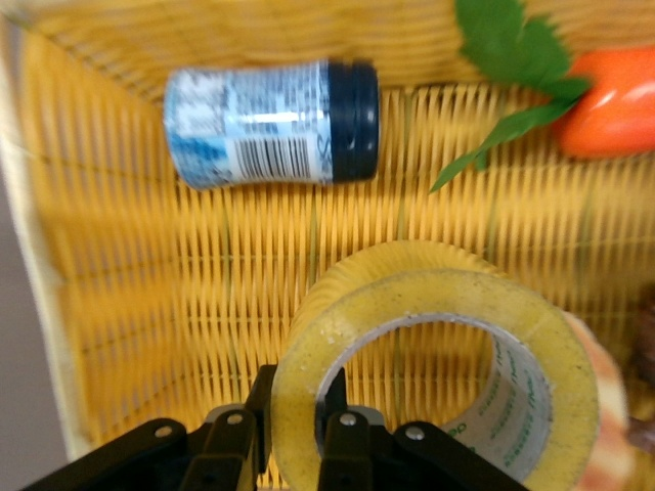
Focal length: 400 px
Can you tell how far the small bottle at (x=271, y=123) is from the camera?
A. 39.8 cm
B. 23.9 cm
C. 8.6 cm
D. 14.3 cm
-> D
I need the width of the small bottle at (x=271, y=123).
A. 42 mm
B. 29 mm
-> A
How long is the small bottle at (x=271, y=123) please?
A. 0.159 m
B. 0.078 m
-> B
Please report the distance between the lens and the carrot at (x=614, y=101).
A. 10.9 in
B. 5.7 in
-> B
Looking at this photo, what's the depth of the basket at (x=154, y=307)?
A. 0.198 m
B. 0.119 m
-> A
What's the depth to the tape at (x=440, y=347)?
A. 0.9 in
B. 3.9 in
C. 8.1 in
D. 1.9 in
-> C
